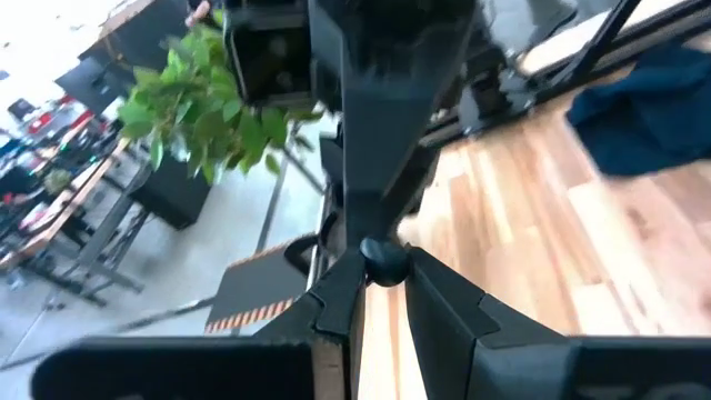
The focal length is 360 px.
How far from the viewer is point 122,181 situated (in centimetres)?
371.2

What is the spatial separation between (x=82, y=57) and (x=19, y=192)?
145.5 cm

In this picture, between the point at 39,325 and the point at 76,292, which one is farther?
the point at 39,325

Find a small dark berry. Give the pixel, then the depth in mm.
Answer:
[386,261], 96 mm

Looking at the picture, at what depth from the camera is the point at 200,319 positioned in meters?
2.486

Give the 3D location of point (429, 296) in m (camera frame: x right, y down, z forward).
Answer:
(0.016, 0.021, 0.080)

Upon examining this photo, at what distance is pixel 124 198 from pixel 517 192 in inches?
156.67

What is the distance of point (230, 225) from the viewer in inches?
124.51

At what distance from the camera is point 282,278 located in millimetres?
2163

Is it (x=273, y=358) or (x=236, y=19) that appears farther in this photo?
(x=236, y=19)

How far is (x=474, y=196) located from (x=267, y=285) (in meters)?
1.872

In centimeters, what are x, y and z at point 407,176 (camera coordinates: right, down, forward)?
(2.0, -1.1, 14.9)

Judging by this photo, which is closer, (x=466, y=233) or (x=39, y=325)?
(x=466, y=233)

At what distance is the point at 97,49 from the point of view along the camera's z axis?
3665 millimetres

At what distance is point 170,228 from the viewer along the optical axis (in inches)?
155.31

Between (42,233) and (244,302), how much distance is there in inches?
82.66

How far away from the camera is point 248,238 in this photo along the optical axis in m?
2.806

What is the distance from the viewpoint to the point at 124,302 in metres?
3.370
